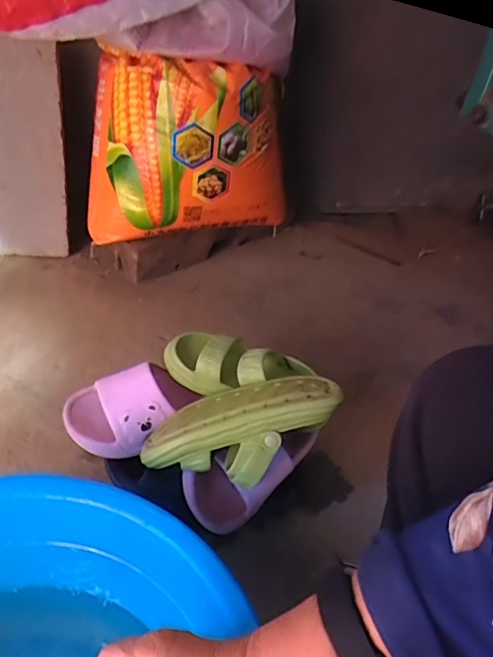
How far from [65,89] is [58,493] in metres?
0.812

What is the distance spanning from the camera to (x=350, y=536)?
0.680 meters

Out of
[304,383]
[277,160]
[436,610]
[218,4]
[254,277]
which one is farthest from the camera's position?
[254,277]

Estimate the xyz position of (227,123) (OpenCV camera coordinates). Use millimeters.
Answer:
(-33, -357, 895)

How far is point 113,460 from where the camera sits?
2.192ft

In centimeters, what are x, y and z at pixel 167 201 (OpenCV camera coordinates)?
(-14.8, -23.8, 96.6)

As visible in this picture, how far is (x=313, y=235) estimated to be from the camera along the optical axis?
1.271 m

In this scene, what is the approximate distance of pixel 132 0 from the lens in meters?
0.797

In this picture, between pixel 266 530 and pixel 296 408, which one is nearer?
pixel 296 408

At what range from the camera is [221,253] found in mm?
1205

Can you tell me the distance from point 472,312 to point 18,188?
1.004 m

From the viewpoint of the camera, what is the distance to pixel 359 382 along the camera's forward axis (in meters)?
0.928

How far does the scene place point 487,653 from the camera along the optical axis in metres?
0.291

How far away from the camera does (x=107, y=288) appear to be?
103.0 cm

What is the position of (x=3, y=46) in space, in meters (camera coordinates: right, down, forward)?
(-0.436, -0.505, 0.922)

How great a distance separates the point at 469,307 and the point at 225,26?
2.509 ft

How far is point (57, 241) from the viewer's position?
1094mm

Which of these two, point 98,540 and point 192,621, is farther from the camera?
point 98,540

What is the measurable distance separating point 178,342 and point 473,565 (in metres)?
0.478

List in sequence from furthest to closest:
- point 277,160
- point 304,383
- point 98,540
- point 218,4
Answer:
1. point 277,160
2. point 218,4
3. point 304,383
4. point 98,540

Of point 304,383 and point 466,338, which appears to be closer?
point 304,383

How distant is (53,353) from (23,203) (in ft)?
1.198

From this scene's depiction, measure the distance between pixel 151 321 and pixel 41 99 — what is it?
0.465 m
